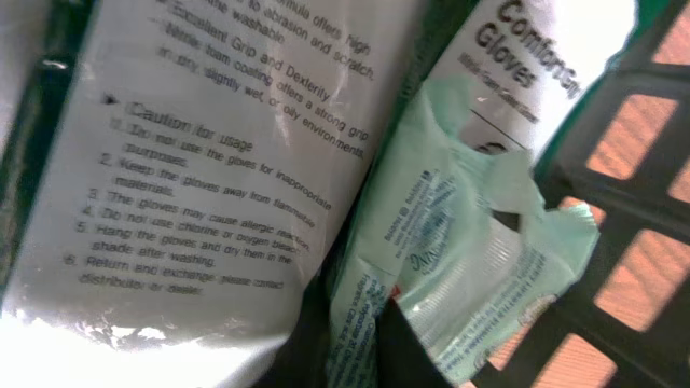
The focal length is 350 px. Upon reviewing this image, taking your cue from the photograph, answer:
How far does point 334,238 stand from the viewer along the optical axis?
0.328 feet

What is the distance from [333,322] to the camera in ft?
0.271

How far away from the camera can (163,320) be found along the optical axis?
8.9cm

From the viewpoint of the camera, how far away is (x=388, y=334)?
0.075m

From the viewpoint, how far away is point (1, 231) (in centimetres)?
7.6

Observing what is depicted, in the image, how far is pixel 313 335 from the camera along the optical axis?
0.248 feet

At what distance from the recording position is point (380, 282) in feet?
0.271

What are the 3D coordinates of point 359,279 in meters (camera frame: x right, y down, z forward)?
(0.003, 0.020, 0.083)

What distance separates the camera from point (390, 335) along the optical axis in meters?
0.074

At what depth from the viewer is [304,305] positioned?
0.288 feet

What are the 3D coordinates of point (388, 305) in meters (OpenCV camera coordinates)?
(0.010, 0.028, 0.088)
